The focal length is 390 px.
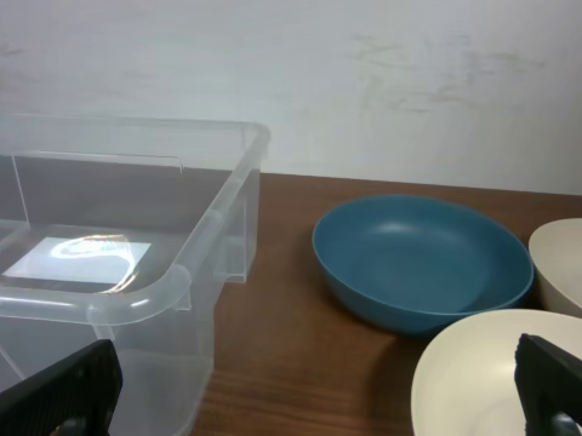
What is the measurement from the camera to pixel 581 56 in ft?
1.580

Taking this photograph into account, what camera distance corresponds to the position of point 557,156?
0.547 meters

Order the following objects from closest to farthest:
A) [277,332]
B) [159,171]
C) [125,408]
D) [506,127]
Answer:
[125,408] → [277,332] → [159,171] → [506,127]

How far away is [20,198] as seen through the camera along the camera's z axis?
0.470m

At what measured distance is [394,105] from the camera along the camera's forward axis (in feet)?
1.818

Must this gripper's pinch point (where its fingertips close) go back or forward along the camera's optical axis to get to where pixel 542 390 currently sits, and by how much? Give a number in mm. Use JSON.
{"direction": "back", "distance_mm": 18}

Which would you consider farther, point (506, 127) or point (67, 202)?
point (506, 127)

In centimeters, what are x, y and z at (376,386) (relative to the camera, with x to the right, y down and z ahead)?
(6.3, 12.5, 28.7)

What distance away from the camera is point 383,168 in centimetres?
60.3

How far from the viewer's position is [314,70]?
1.807 ft

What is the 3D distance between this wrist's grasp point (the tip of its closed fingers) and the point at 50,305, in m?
0.133

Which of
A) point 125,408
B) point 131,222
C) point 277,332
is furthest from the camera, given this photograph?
point 131,222

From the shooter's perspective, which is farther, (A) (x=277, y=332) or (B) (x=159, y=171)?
(B) (x=159, y=171)

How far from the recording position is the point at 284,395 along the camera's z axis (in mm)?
282

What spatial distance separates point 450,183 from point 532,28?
0.747ft

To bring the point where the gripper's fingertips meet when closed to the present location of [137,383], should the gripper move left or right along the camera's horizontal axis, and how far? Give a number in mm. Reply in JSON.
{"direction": "left", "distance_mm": 85}

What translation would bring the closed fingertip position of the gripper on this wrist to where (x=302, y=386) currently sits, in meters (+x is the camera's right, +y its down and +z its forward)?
(0.005, 0.089, 0.193)

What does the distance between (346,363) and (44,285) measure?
294 millimetres

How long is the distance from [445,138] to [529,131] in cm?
11.4

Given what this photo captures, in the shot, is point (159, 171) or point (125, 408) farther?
point (159, 171)

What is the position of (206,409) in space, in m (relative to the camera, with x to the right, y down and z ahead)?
(-0.058, 0.132, 0.273)

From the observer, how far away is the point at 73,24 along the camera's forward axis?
572 millimetres

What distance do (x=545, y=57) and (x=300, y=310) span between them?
17.86 inches

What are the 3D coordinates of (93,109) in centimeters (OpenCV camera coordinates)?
(-31.1, -17.2, 63.3)

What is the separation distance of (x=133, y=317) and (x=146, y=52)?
0.510 m

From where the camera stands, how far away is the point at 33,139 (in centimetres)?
43.1

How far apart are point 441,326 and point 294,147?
0.386 meters
